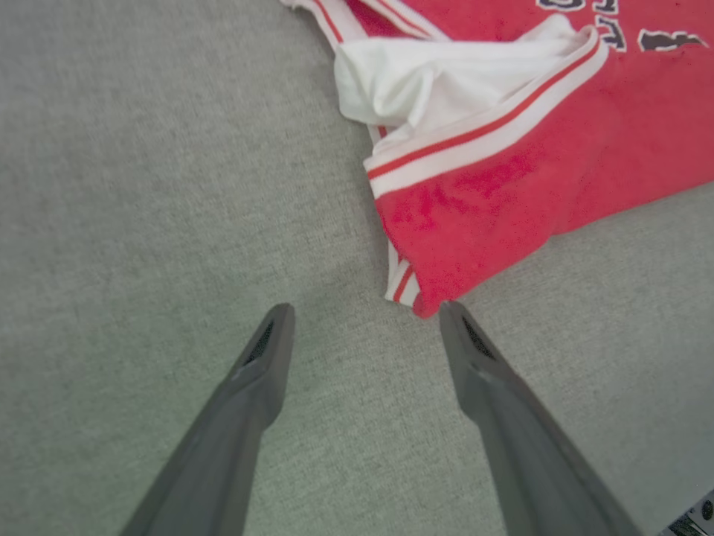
What's the depth of the garment at [460, 246] in this frame? Roughly is fine.
From the viewpoint of this photo, the garment at [460, 246] is 151mm away.
Is pixel [174, 476] at a shallower depth than pixel [353, 118]?
yes
Can you estimate how far the garment at [460, 246] is from pixel [342, 27]? Roughly is fine.
The real-world distance between pixel [342, 27] and the garment at [460, 246] is approximately 122mm.
How far into the scene is pixel [579, 208], counting from the camera? Roughly is fine.
Pixel [579, 208] has a depth from the camera of 188mm.
I'm trying to tell which is farther from the camera, pixel [626, 151] or pixel [314, 205].
Comparing pixel [626, 151] with pixel [314, 205], the object at greater depth is pixel [626, 151].
How much is the distance from pixel [626, 151] to pixel [289, 209]? Roughly is fine.
In the real scene, pixel [626, 151] and pixel [289, 209] are separated by 189mm, point to point.
